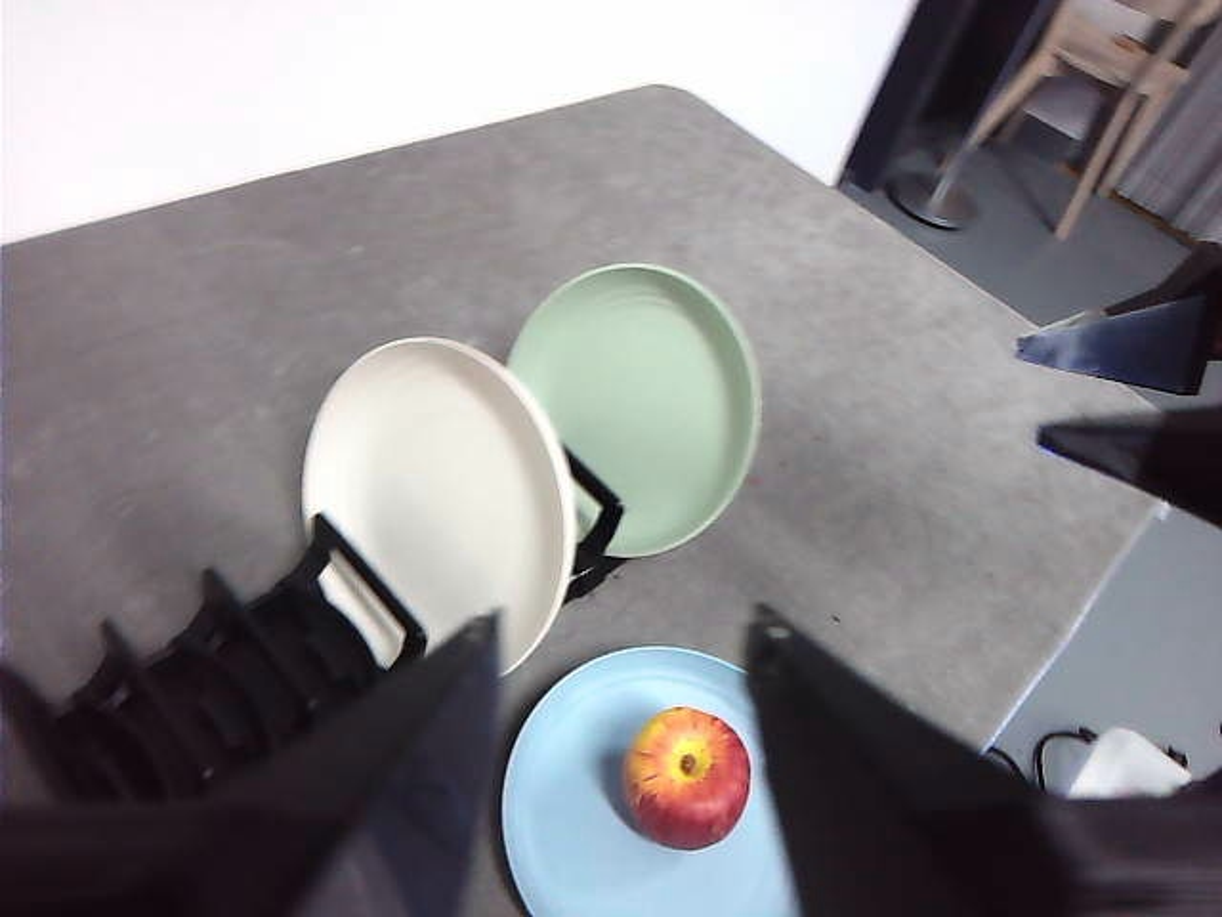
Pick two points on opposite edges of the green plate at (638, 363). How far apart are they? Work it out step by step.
True size ≈ 19.4 cm
Edge pixels: (585, 273), (715, 517)
Apparent size = √((715 − 585)² + (517 − 273)²) = 276 px
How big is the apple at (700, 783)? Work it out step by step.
True size ≈ 6.9 cm
Edge pixels: (624, 758), (745, 798)
Apparent size = √((745 − 624)² + (798 − 758)²) = 127 px
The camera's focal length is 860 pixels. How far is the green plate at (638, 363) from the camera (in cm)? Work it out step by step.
Depth = focal length × true size ÷ apparent size = 860 × 19.4 ÷ 276 = 60.4 cm
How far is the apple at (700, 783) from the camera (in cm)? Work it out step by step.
Depth = focal length × true size ÷ apparent size = 860 × 6.9 ÷ 127 = 46.7 cm
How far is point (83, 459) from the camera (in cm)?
59.4
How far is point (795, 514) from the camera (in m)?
0.704
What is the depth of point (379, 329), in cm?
74.0
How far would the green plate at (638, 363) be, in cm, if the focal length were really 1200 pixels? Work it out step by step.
Depth = focal length × true size ÷ apparent size = 1200 × 19.4 ÷ 276 = 84.3 cm
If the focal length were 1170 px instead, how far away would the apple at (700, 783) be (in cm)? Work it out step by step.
Depth = focal length × true size ÷ apparent size = 1170 × 6.9 ÷ 127 = 63.6 cm
